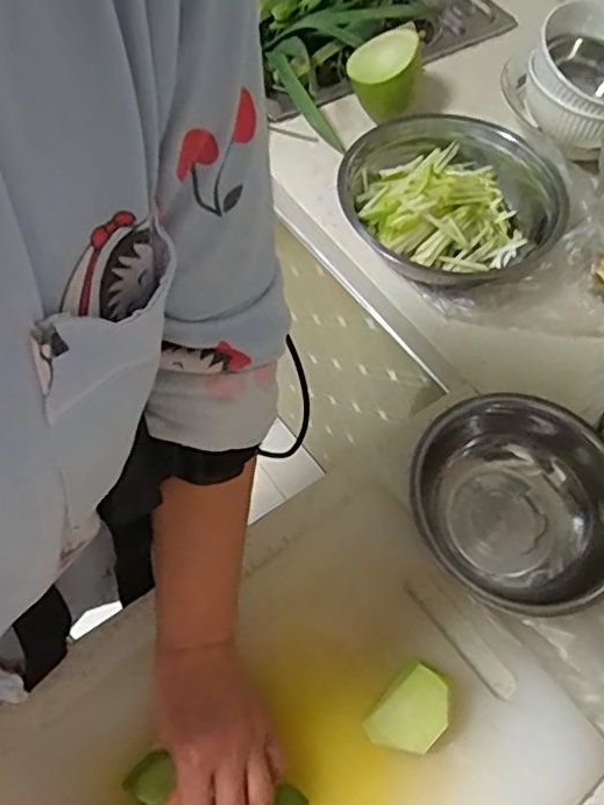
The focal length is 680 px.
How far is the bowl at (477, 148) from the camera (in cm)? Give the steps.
Endpoints: (337, 197), (569, 197)
True span ≈ 25.0 cm
Span in the image = 569 - 337 = 232 px
Depth = focal length · true span / span in the image = 680 · 25.0 / 232 = 73.3 cm
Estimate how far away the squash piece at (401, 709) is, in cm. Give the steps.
Endpoints: (439, 672), (381, 747)
True span ≈ 6.8 cm
Span in the image = √((439 - 381)² + (747 - 672)²) = 95 px
Depth = focal length · true span / span in the image = 680 · 6.8 / 95 = 48.7 cm
